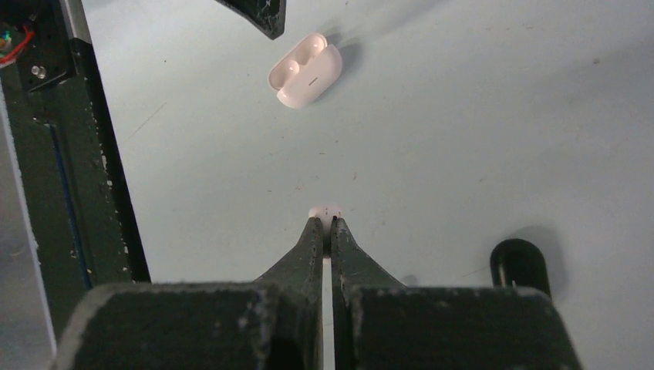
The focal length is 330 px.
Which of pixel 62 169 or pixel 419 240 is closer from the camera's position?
pixel 419 240

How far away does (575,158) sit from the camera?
0.263 m

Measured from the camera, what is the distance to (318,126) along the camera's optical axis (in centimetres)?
31.2

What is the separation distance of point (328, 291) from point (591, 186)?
282mm

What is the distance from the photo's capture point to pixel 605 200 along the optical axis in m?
0.258

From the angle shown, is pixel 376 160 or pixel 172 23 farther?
pixel 172 23

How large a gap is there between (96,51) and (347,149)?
1.027 feet

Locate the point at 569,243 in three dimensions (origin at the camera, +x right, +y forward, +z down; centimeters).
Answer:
(19.2, 26.3, 4.5)

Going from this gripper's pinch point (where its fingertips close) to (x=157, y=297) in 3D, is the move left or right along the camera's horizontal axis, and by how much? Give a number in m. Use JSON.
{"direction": "left", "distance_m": 0.017}

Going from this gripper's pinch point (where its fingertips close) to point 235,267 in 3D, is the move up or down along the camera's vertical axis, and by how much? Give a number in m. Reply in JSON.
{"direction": "down", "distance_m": 0.063}

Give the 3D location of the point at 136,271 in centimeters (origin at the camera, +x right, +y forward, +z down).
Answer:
(-20.9, 35.7, 9.3)

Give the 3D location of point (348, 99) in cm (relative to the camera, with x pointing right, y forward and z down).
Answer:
(1.7, 30.6, -8.1)

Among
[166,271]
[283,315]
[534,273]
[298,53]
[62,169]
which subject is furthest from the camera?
[62,169]

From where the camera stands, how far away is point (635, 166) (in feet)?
0.833

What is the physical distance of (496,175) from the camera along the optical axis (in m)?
0.276

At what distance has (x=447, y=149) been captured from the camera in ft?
0.936

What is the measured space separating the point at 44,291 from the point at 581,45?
1.936ft

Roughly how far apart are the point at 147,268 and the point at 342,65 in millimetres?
294

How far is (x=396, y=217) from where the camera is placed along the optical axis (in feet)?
0.965

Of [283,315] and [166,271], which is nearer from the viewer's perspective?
[283,315]

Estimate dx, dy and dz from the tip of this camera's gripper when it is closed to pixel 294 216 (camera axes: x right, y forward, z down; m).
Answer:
(-0.032, 0.167, 0.012)

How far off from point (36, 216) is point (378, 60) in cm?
42.2

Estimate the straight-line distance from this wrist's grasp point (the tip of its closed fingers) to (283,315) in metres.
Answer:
0.116

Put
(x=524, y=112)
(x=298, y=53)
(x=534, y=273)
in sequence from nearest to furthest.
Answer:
(x=534, y=273) < (x=524, y=112) < (x=298, y=53)

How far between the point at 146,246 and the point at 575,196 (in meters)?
0.407

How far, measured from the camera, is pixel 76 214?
371 millimetres

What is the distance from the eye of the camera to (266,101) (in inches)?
12.78
